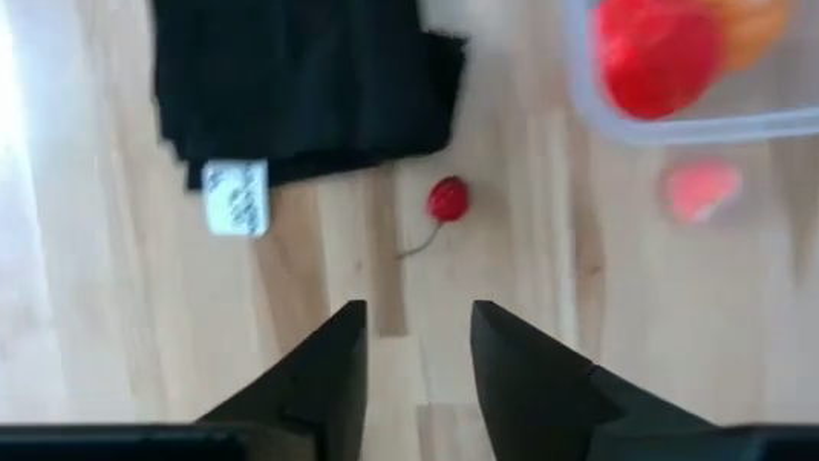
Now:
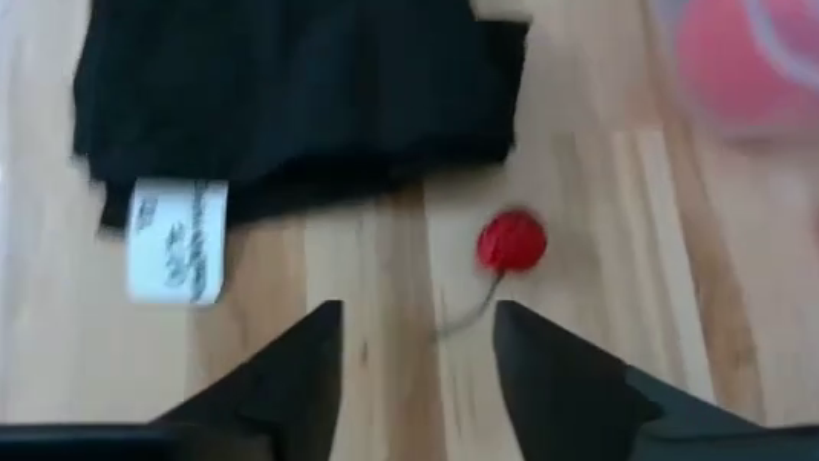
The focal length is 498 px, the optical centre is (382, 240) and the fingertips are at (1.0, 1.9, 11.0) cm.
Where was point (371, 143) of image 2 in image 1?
[354, 141]
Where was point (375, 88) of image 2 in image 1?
[356, 96]
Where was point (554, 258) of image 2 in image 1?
[477, 208]
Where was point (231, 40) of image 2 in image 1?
[256, 55]
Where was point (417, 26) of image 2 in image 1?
[381, 45]
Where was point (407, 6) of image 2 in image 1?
[375, 27]
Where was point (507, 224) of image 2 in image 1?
[446, 191]
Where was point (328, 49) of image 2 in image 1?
[323, 64]
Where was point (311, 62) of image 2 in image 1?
[312, 74]
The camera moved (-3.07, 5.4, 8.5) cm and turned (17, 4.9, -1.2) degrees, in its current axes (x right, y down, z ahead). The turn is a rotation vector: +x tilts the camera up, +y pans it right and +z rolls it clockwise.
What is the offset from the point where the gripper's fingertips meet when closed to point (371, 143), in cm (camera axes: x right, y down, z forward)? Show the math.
Same point in image 1: (354, 141)
Lens distortion: small
Corrected for the turn = (354, 141) rotated by (-17, -4.9, 1.2) degrees = (312, 289)
Shift in y = 289 − 143 = 146 px
Pixels from centre = 289 − 240 = 49 px
Depth = (focal length × move down − pixels from centre × move ahead) ÷ shift = (498 × 5.4 − 49 × 8.5) ÷ 146 = (2689.2 − 416.5) ÷ 146 = 2272.7 ÷ 146 = 15.6 cm
Right of the camera = (x − centre x) × depth ÷ focal length = (371 − 382) × 15.6 ÷ 498 = -0.3 cm
Down from the camera = (y − centre y) × depth ÷ focal length = (143 − 240) × 15.6 ÷ 498 = -3.0 cm
Offset = (right, down, depth) − fingertips = (-0.3, -3.0, 15.6) − (1.0, 1.9, 11.0) = (-1.3, -4.9, 4.6) cm
Between the fingers? no
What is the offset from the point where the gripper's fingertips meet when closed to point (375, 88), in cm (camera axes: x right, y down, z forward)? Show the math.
Same point in image 1: (356, 96)
Lens distortion: small
Corrected for the turn = (356, 96) rotated by (-17, -4.9, 1.2) degrees = (316, 246)
Shift in y = 246 − 88 = 158 px
Pixels from centre = 246 − 240 = 6 px
Depth = (focal length × move down − pixels from centre × move ahead) ÷ shift = (498 × 5.4 − 6 × 8.5) ÷ 158 = (2689.2 − 51) ÷ 158 = 2638.2 ÷ 158 = 16.7 cm
Right of the camera = (x − centre x) × depth ÷ focal length = (375 − 382) × 16.7 ÷ 498 = -0.2 cm
Down from the camera = (y − centre y) × depth ÷ focal length = (88 − 240) × 16.7 ÷ 498 = -5.1 cm
Offset = (right, down, depth) − fingertips = (-0.2, -5.1, 16.7) − (1.0, 1.9, 11.0) = (-1.2, -7.0, 5.7) cm
Between the fingers? no
